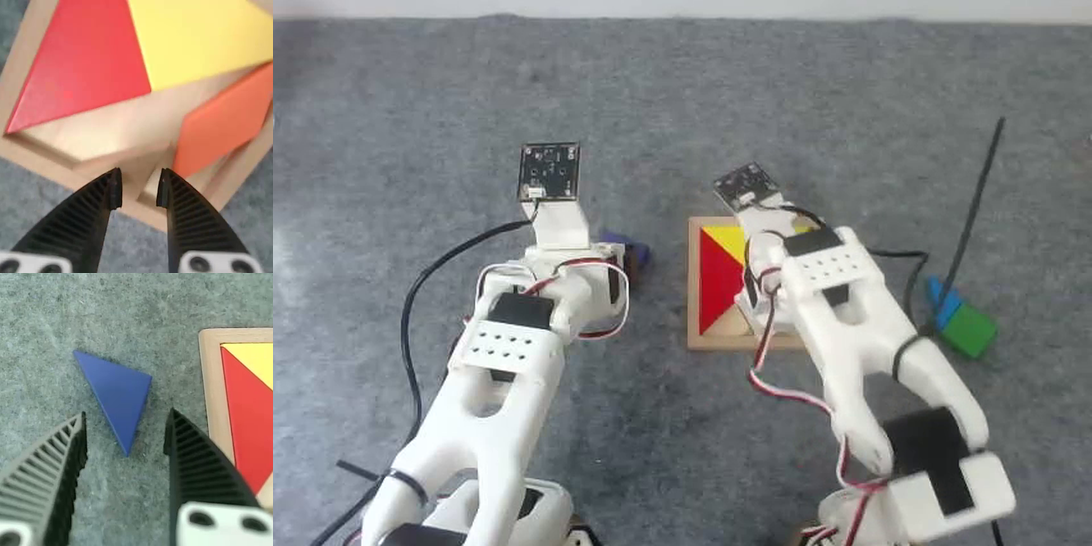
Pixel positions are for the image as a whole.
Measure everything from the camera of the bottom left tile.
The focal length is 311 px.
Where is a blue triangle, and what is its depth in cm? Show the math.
Location: (116, 393)
Edges: (99, 403), (151, 377)
Size in pixels = √((151 − 99)² + (403 − 377)²) = 58 px
Actual size ≈ 3.3 cm
Distance = focal length × actual size / size in pixels = 311 × 3.3 / 58 = 17.7 cm
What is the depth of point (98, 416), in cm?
18.0
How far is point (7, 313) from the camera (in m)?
0.187
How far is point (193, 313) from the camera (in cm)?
20.5
